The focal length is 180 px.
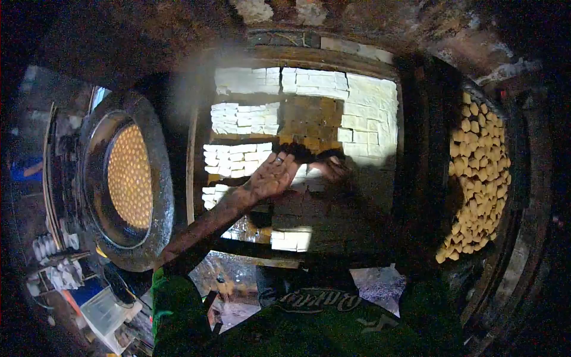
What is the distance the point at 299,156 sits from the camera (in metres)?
0.480

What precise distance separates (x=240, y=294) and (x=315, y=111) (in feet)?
5.380

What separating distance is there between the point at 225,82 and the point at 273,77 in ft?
0.447

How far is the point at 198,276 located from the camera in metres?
1.392

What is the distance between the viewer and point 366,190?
443mm

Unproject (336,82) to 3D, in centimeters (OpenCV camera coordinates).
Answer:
(13.4, -26.3, 42.6)

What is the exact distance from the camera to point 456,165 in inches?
12.89

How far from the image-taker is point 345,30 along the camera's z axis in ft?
1.877

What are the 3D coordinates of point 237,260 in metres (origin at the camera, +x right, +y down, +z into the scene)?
(-0.398, 0.645, 1.346)

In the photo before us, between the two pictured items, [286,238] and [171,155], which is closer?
[286,238]

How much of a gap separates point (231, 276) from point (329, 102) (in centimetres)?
150.5

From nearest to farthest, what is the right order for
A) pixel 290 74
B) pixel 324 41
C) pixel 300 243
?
pixel 290 74 → pixel 300 243 → pixel 324 41

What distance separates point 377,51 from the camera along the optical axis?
583 millimetres

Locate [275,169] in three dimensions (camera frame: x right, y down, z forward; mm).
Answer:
(-25, -26, 414)

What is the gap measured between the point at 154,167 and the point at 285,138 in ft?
2.013

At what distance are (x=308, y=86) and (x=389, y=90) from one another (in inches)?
9.97

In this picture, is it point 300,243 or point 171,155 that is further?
point 171,155

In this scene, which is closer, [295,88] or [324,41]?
[295,88]

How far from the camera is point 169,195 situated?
65.1 centimetres

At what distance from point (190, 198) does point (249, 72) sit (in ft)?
1.236

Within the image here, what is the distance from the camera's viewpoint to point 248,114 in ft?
1.444

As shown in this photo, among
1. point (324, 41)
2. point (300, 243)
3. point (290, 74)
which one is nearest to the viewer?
point (290, 74)

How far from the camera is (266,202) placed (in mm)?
459
